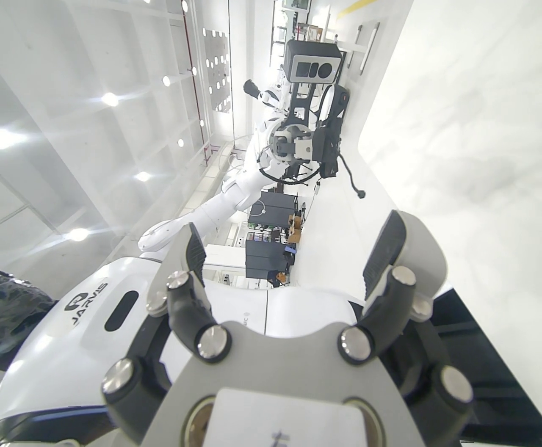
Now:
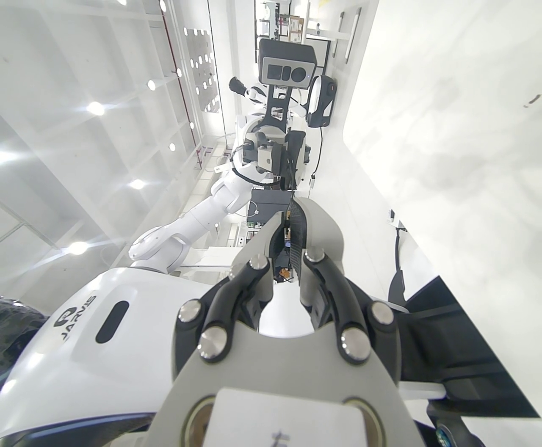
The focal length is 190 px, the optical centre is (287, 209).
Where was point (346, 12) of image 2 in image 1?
[364, 26]
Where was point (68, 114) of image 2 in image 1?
[82, 103]
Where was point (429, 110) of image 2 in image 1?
[455, 123]
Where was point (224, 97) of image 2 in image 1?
[236, 98]
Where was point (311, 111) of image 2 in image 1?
[321, 118]
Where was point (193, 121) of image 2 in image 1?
[204, 119]
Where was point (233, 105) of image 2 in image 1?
[244, 106]
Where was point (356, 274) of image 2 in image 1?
[355, 284]
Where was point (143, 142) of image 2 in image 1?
[153, 135]
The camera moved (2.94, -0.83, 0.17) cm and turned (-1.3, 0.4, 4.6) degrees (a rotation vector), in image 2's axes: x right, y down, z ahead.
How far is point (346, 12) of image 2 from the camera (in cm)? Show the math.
Same point in image 1: (364, 26)
Lens distortion: small
With the camera's turn undone = (364, 26) rotated by (1.3, -0.4, -4.6) degrees = (349, 12)
Disparity in x = 349 - 346 = 3 px, too small to triangulate
Depth ≈ 236.2 cm
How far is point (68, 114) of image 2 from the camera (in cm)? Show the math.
Same point in image 1: (82, 103)
Lens distortion: small
With the camera's turn undone = (82, 103) rotated by (1.3, -0.4, -4.6) degrees = (68, 114)
Disparity in x = 68 - 68 = 0 px, too small to triangulate
Depth ≈ 370.8 cm
